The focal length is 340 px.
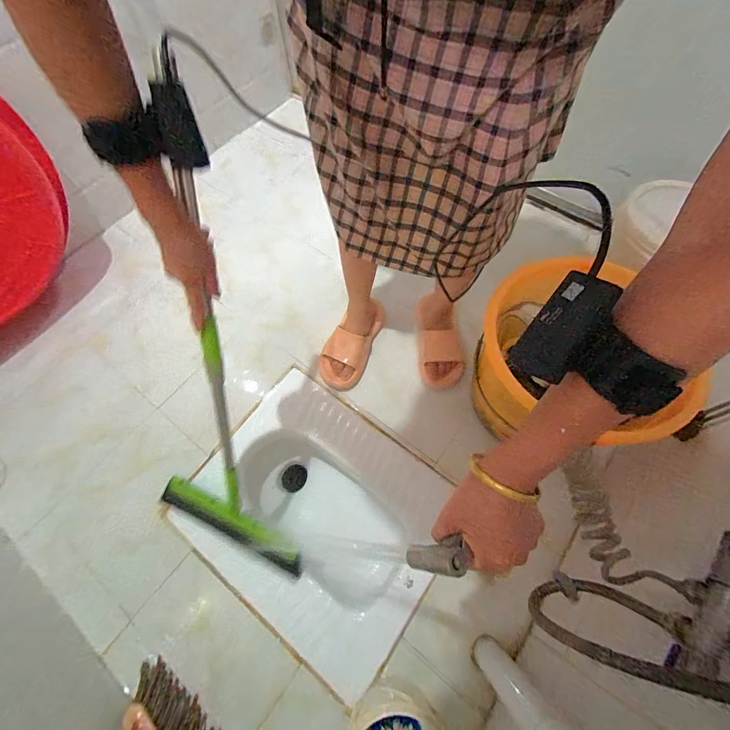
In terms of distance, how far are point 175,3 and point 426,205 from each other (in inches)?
32.59

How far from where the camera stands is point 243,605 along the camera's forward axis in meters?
0.670

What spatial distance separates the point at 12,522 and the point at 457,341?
101.5 centimetres

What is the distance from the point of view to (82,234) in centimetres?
98.1

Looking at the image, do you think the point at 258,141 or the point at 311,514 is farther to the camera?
the point at 258,141

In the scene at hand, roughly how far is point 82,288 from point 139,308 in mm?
218

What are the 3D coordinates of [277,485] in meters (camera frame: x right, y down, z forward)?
(-0.229, 0.318, 0.903)

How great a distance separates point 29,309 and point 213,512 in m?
0.706

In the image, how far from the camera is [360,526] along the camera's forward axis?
2.562ft

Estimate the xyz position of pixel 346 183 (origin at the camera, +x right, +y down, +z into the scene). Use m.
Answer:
(-0.030, -0.294, 0.560)

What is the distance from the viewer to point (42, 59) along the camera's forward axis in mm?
257

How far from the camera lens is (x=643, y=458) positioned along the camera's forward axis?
1.961 ft

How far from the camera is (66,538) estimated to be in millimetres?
689

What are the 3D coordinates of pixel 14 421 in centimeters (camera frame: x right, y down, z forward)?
(-80.6, 12.9, 79.1)

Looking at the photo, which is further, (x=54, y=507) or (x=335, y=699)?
(x=54, y=507)

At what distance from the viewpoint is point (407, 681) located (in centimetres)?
58.6

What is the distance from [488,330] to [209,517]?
0.685 meters

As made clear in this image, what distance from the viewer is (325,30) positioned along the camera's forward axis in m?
0.386

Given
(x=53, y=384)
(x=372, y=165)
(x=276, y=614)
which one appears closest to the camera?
(x=372, y=165)

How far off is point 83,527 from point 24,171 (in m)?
0.803

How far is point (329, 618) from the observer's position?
2.142 ft

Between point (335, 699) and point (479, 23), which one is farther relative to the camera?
point (335, 699)

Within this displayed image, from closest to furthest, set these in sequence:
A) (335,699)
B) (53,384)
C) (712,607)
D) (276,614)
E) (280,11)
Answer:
(712,607) → (335,699) → (276,614) → (53,384) → (280,11)
